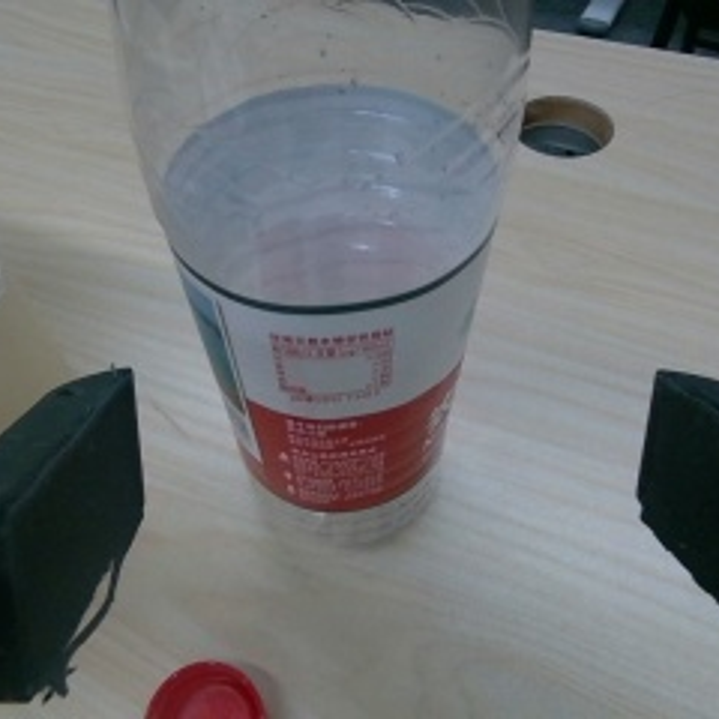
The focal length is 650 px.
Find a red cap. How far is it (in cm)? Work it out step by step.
Pixel: (208, 690)
Edges: (160, 690), (256, 690)
Apparent span = 256 - 160 = 96 px
True span ≈ 2.7 cm
Depth = focal length × true span / apparent span = 650 × 2.7 / 96 = 18.3 cm
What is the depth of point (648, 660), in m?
0.186
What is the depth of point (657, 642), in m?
0.188
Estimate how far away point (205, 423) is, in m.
0.241
